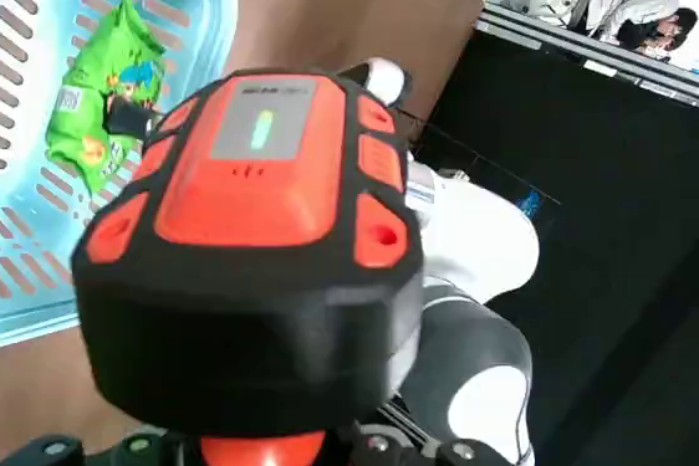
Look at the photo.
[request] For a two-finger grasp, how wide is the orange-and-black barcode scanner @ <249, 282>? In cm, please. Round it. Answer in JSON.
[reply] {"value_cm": 6}
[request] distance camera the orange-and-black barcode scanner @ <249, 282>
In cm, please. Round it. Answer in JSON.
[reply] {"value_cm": 7}
